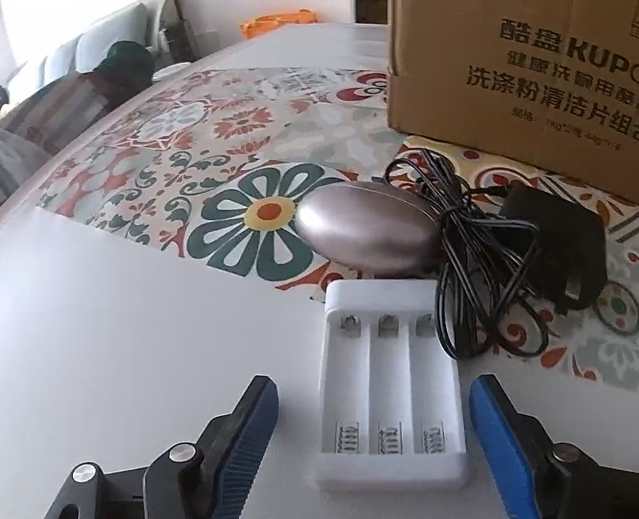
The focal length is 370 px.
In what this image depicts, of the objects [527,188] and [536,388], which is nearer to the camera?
[536,388]

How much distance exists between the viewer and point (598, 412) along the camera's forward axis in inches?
3.80

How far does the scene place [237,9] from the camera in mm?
1505

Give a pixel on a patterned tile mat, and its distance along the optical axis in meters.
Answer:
[200,165], 0.242 meters

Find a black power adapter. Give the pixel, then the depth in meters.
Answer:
(555,248), 0.119 meters

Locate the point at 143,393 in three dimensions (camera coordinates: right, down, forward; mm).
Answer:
(-74, 52, 129)

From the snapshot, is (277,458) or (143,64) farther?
(143,64)

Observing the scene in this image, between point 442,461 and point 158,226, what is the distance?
0.621 feet

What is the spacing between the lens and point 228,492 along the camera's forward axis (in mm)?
64

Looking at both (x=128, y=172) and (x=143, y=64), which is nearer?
(x=128, y=172)

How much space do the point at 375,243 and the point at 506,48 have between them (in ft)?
0.457

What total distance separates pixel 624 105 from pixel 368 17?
1.186 metres

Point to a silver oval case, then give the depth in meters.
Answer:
(368,230), 0.137 meters

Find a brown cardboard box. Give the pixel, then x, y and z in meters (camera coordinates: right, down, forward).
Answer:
[561,64], at (0.126, -0.111, 0.145)

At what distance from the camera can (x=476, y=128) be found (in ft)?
0.675

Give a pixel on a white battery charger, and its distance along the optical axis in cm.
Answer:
(392, 390), 11.3 cm

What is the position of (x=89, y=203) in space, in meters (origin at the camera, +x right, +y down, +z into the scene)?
(-0.179, -0.046, 0.238)

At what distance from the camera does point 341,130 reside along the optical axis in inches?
9.97

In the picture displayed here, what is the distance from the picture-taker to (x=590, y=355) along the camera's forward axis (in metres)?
0.113

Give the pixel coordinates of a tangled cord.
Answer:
(466, 254)

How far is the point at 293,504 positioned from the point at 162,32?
204.2 cm

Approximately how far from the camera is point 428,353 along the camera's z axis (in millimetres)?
120

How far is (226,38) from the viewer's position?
1.650 metres
